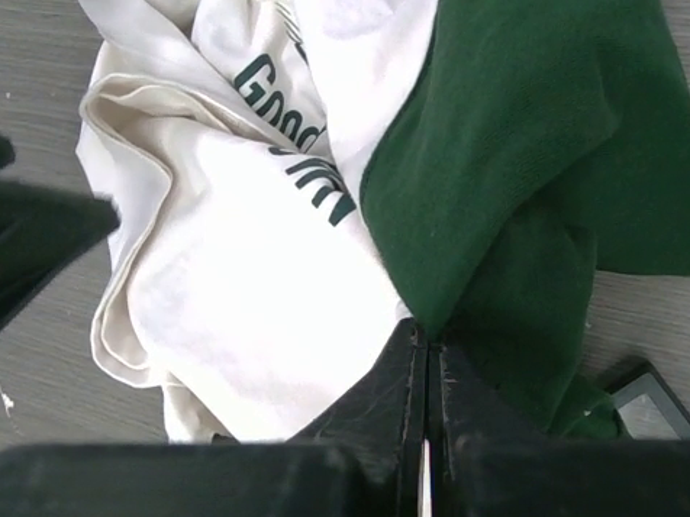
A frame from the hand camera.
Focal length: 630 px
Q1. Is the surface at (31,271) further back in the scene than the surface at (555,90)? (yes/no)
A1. Yes

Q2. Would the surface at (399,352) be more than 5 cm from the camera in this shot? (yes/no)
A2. Yes

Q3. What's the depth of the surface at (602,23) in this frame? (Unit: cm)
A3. Depth: 14.8 cm.

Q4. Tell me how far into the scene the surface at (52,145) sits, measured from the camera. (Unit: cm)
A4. 39.6 cm, roughly.

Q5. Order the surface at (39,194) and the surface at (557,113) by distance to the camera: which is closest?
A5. That's the surface at (557,113).

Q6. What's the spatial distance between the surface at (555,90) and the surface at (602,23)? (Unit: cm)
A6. Around 2.4 cm, point to point.

